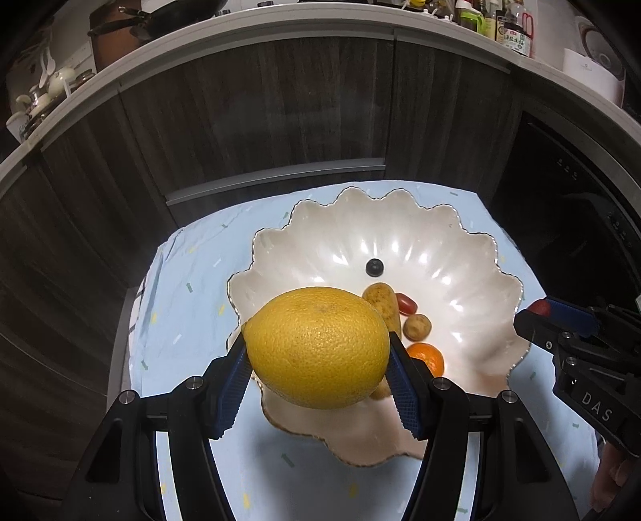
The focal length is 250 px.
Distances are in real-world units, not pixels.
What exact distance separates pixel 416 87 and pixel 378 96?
9.6 centimetres

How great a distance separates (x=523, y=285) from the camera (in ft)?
0.830

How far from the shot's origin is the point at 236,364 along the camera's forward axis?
8.2 cm

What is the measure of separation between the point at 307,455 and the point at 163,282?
0.276 meters

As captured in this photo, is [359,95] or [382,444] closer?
[382,444]

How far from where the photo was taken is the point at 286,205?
0.376 metres

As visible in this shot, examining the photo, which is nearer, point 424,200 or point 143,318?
point 143,318

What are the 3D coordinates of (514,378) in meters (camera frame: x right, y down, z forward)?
(0.220, 0.117, 0.192)

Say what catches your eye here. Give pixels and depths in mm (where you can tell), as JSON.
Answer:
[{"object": "tangerine", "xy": [428, 356]}, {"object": "big yellow citrus fruit", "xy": [316, 346], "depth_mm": 78}, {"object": "small dark berry", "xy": [374, 267], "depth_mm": 277}, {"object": "scalloped white bowl", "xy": [448, 248], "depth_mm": 261}, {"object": "potato", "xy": [380, 300], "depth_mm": 209}]

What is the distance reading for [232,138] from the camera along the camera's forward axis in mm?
459

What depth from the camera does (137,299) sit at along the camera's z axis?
28.4cm

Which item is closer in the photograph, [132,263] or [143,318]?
[143,318]

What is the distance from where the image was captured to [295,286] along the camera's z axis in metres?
0.265

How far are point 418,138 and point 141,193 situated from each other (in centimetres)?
72.4

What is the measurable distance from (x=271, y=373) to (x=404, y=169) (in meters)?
0.647

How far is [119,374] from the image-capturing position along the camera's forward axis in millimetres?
620

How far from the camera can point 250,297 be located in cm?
22.0

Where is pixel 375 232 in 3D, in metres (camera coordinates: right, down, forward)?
(0.070, -0.050, 0.291)
